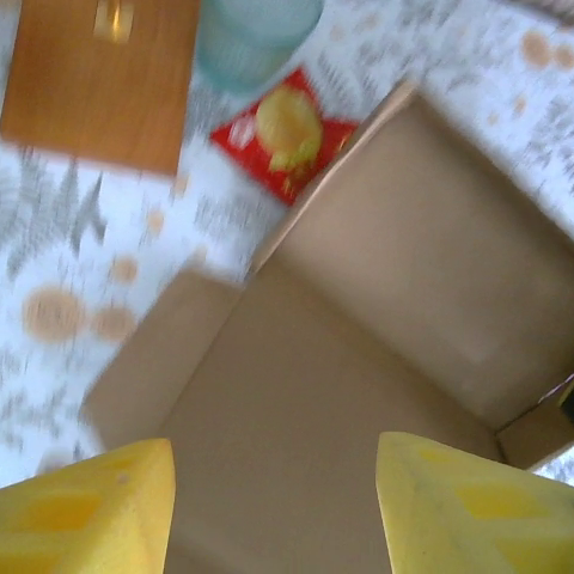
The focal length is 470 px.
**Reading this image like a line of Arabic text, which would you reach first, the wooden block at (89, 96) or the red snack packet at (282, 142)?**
The red snack packet.

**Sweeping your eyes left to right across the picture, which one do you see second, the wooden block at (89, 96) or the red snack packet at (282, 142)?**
The red snack packet.

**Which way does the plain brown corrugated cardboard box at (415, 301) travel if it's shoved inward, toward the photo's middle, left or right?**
Left.

